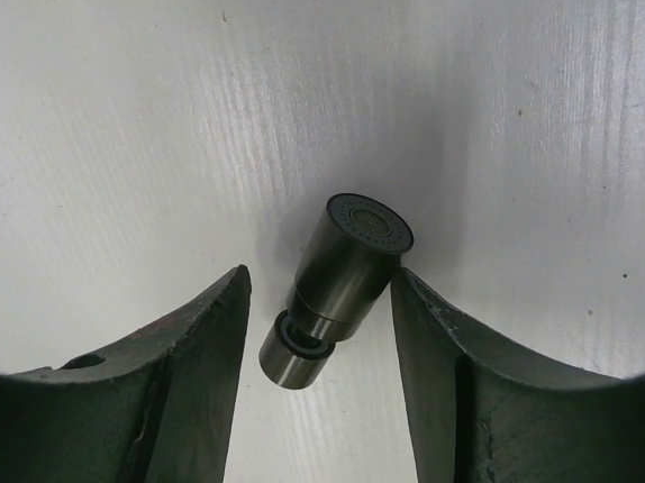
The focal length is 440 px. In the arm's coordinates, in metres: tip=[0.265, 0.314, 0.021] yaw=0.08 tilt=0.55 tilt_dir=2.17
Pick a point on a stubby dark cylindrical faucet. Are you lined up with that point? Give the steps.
Stubby dark cylindrical faucet: pixel (361, 238)
Where the gripper would land: (321, 276)
Gap right in the image ≈ 0.016 m
Gap up in the image ≈ 0.025 m
Image right, in the arm's axes = (cos(yaw), sin(yaw)) = (cos(0.08), sin(0.08)) = (0.997, 0.080)
Image up, in the arm's axes = (-sin(yaw), cos(yaw)) = (-0.080, 0.997)
Move = gap right × image right + gap up × image up = 0.016 × (0.997, 0.080) + 0.025 × (-0.080, 0.997) = (0.014, 0.026) m
Target = tip + move = (0.265, 0.314) + (0.014, 0.026) = (0.279, 0.340) m
Length of the move = √(0.014² + 0.026²) = 0.030 m
Lined up (within 0.02 m)? 0.030 ≥ 0.02, so no
